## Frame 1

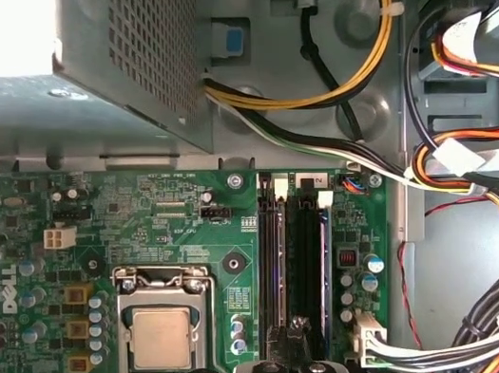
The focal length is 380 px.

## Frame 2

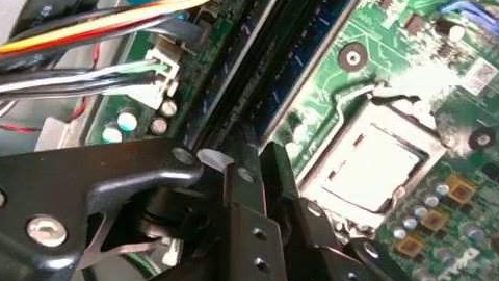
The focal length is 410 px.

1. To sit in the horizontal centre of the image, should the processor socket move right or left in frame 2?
left
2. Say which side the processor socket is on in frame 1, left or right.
left
